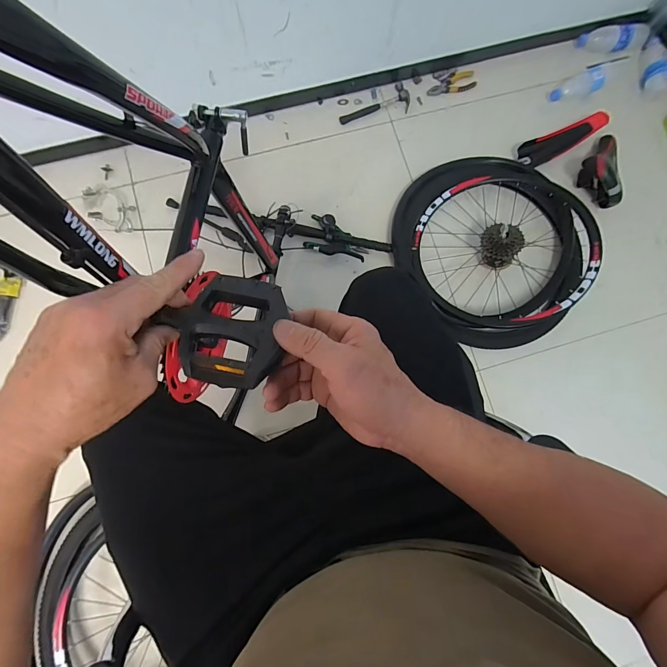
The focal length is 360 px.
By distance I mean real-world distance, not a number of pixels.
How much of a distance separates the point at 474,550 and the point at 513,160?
1.047 meters

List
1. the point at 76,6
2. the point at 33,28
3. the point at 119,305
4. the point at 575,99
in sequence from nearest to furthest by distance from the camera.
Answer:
the point at 33,28 < the point at 119,305 < the point at 76,6 < the point at 575,99

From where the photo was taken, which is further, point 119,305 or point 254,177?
point 254,177

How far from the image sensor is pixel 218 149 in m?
0.483

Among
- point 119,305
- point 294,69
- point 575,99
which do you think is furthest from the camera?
point 575,99

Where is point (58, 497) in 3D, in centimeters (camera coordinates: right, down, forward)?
(-65.5, 39.1, 85.8)

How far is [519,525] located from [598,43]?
4.633 ft

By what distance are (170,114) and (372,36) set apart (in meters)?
0.907

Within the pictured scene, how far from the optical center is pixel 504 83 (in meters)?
1.066

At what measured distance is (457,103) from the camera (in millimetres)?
1077

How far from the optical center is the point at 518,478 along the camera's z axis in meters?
0.262

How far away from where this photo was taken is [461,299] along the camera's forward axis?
0.953 meters

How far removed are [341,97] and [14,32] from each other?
1.096 metres

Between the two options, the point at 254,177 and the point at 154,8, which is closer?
the point at 154,8

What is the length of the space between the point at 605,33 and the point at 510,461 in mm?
1397

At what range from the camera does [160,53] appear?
2.712 ft

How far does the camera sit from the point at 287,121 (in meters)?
1.057

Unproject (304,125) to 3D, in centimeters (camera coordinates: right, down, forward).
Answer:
(-8.4, -61.0, 105.8)

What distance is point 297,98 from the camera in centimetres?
105.5

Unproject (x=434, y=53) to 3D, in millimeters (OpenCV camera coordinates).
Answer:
(294, -813, 1046)

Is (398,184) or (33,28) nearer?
(33,28)

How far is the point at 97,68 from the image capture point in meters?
0.206

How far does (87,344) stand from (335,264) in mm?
849
